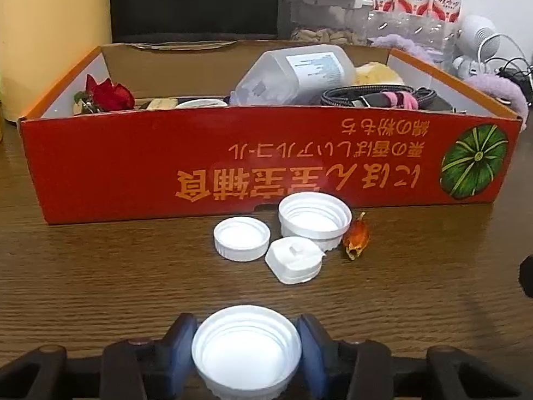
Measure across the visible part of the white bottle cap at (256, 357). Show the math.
True size ≈ 3.6 cm
Edges: (194, 337), (296, 371)
Apparent size = √((296 - 194)² + (371 - 337)²) = 108 px
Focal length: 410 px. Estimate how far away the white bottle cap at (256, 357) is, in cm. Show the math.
Distance = focal length × true size / apparent size = 410 × 3.6 / 108 = 13.7 cm
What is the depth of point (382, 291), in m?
0.198
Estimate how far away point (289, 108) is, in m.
0.209
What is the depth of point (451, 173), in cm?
25.2
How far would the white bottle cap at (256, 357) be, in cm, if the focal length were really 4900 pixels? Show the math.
Distance = focal length × true size / apparent size = 4900 × 3.6 / 108 = 163.3 cm
